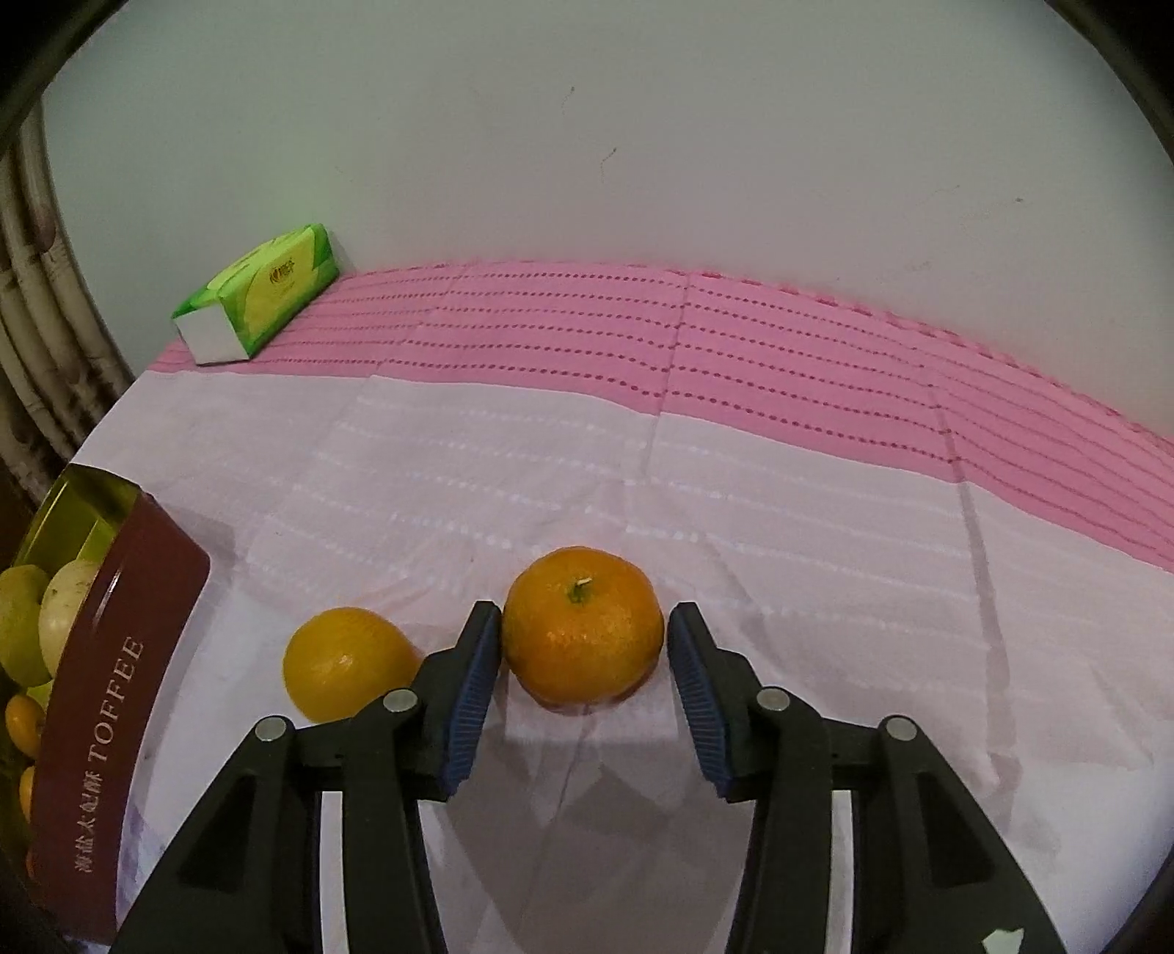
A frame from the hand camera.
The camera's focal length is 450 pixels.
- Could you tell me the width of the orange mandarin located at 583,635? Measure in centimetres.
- 3.9 cm
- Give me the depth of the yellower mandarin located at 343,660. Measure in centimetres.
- 9.2 cm
